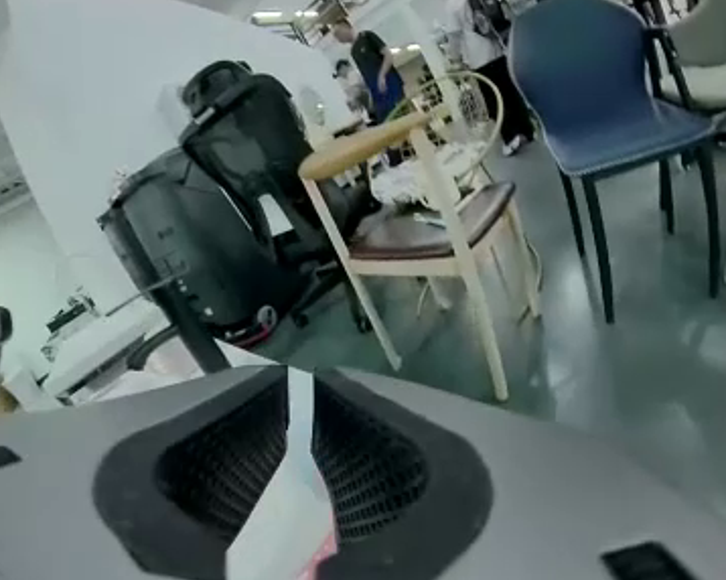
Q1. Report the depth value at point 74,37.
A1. approx. 1.31 m

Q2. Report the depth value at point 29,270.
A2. approx. 2.75 m

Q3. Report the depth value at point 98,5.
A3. approx. 1.40 m

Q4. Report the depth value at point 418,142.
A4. approx. 0.49 m

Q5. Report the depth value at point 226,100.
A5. approx. 0.79 m

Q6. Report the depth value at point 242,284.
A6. approx. 1.46 m

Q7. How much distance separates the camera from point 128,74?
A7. approx. 1.77 m

